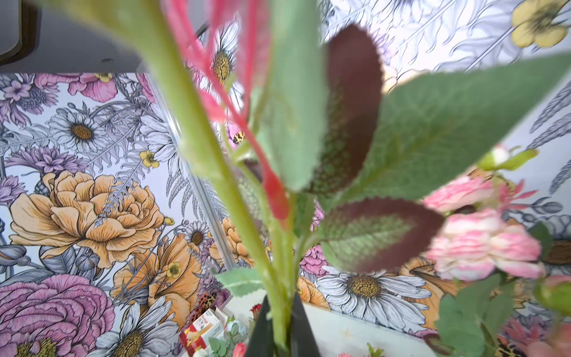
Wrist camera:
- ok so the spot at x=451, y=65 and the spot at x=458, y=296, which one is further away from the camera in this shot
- the spot at x=451, y=65
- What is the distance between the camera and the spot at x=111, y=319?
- Its depth is about 61.5 cm.
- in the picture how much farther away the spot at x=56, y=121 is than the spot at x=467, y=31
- Depth difference is 20.5 cm.
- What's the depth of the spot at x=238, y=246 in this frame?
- 91.0 cm or so.
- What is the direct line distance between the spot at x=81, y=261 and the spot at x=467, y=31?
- Around 100.8 cm, point to point.
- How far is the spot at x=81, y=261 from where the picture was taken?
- Depth: 56.7 cm.
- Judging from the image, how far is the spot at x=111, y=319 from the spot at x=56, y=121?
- Roughly 55.8 cm.
